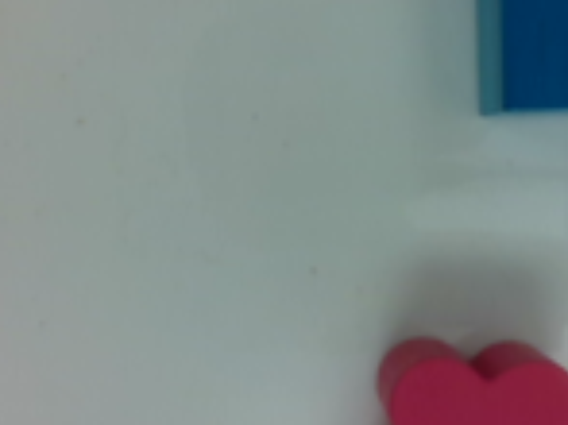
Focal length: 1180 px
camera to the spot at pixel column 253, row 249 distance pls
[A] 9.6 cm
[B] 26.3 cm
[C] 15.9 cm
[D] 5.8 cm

B

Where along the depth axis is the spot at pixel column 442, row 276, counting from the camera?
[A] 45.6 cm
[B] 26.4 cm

B

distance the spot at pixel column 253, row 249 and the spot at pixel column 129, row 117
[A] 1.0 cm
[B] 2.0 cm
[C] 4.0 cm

C

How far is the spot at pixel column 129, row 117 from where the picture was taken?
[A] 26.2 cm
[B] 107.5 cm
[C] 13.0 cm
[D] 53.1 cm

A

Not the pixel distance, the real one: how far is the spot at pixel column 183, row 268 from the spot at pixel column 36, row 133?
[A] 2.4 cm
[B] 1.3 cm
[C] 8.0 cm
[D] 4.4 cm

D

